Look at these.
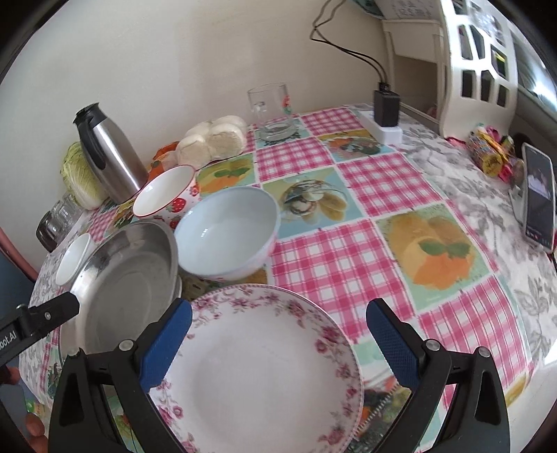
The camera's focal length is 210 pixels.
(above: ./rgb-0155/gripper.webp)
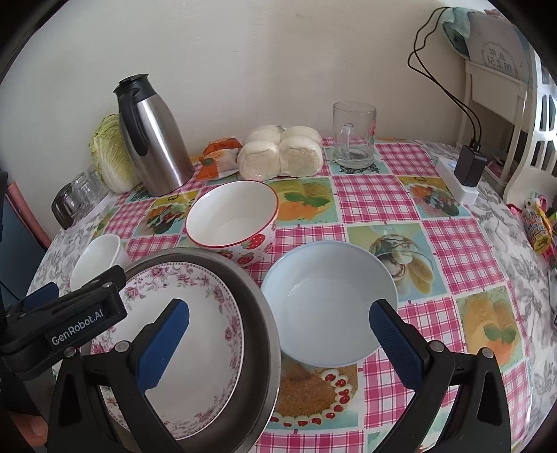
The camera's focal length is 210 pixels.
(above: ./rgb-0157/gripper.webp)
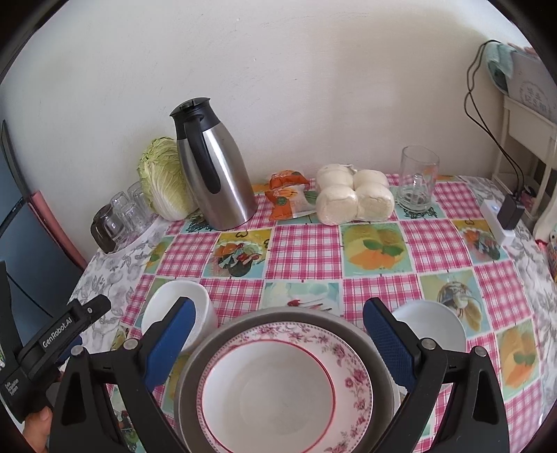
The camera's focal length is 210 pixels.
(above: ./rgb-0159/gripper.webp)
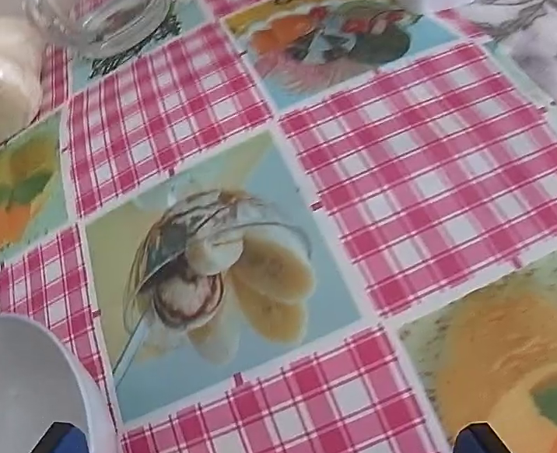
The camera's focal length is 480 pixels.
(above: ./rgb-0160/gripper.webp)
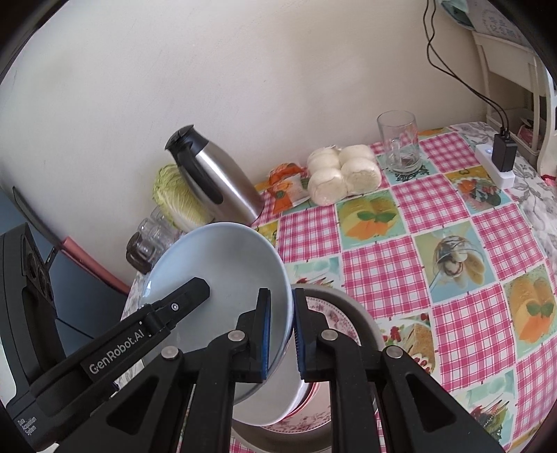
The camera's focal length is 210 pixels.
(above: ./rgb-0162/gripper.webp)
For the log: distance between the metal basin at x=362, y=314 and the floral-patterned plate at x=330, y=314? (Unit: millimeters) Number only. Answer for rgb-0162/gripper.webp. 42
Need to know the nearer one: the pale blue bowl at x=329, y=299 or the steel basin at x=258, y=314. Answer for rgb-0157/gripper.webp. steel basin
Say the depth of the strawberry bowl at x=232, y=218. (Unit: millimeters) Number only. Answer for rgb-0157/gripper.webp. 300
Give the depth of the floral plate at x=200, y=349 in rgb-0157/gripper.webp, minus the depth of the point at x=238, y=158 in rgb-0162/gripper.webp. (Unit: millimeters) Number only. -417
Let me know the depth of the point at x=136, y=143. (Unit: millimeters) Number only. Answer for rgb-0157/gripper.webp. 285
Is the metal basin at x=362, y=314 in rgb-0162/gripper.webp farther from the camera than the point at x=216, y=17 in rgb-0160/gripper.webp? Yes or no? no
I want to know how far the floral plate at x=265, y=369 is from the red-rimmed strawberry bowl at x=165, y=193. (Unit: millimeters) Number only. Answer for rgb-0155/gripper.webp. 308
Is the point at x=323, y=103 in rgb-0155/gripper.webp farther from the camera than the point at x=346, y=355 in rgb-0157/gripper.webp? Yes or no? yes
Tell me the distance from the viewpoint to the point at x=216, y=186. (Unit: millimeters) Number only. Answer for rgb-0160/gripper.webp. 239
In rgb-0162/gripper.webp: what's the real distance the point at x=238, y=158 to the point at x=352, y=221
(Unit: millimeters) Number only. 387
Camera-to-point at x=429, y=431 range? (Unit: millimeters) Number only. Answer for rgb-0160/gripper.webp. 156
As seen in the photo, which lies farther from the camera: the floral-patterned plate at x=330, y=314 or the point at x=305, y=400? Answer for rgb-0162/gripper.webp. floral-patterned plate at x=330, y=314
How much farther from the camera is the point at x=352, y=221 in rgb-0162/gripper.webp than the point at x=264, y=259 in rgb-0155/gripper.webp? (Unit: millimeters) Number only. 185
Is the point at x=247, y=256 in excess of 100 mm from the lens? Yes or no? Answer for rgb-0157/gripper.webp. yes
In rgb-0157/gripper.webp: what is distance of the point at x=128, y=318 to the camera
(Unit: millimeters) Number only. 188
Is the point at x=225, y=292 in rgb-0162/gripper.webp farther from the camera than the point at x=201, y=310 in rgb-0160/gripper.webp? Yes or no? no
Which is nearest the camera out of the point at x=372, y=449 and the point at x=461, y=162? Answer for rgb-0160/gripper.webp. point at x=372, y=449
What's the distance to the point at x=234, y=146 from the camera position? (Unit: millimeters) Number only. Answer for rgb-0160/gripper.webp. 248
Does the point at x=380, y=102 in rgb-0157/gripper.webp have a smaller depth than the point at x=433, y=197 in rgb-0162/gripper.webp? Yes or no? no
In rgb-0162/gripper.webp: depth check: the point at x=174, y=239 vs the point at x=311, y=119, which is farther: point at x=174, y=239
